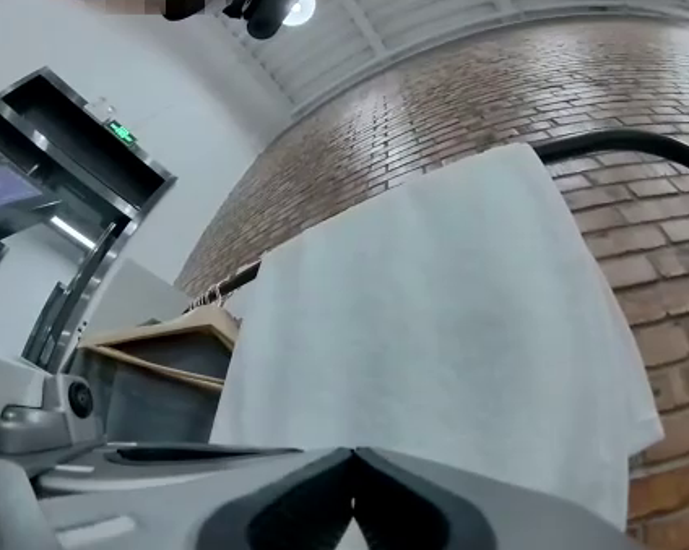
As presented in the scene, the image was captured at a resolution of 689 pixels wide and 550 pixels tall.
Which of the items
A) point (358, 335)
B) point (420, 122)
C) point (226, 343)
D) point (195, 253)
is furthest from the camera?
point (195, 253)

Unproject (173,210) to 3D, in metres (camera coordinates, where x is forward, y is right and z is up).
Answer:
(2.294, -1.749, 0.732)

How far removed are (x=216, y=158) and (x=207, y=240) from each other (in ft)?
5.19

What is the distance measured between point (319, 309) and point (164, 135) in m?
3.40

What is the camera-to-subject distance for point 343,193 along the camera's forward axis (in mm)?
919

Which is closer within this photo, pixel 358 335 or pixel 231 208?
pixel 358 335

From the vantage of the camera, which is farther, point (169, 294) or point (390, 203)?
point (169, 294)

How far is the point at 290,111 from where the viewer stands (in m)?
4.38

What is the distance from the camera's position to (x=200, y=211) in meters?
2.56

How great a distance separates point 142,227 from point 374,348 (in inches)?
105.59

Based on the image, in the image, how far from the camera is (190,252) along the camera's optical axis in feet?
7.66

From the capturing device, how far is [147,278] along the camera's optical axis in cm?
103.4

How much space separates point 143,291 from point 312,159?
3.893 ft

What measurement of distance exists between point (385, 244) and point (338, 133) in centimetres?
165.6

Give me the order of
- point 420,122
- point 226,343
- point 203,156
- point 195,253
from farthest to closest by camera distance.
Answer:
point 203,156 → point 195,253 → point 420,122 → point 226,343

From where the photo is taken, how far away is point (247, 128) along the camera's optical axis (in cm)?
351.7

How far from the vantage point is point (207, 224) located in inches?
101.30

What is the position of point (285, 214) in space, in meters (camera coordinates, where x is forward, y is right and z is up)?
(1.142, -0.273, 0.283)

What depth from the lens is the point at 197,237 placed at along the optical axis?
2.44 meters

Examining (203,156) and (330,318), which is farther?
(203,156)

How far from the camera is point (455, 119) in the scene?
2.834 ft

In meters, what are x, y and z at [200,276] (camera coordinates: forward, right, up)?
(1.508, -0.942, 0.018)

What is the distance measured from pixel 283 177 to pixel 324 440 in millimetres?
1730
